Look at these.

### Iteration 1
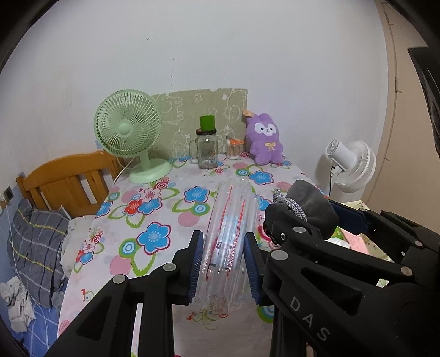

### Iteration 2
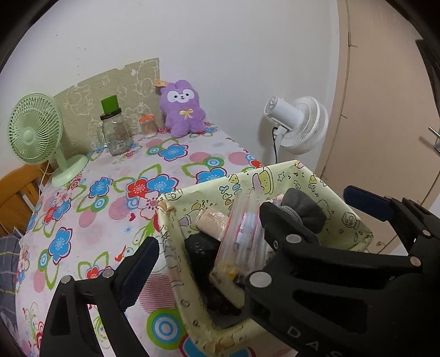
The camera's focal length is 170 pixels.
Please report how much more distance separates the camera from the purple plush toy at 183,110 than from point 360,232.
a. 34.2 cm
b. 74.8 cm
a.
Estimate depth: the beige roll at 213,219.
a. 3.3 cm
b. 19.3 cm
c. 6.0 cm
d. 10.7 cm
b.
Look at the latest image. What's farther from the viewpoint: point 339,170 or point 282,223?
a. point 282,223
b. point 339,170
b.
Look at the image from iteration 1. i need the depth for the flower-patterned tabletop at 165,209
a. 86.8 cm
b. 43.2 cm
b.
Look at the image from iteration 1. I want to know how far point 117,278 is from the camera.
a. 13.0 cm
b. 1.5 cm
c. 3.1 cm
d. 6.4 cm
d.
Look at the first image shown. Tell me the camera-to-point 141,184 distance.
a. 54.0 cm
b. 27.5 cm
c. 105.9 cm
a.
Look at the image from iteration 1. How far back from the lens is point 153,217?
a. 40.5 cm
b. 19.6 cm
a.
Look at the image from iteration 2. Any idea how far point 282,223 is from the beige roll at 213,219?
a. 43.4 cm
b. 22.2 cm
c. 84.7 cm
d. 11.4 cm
d.
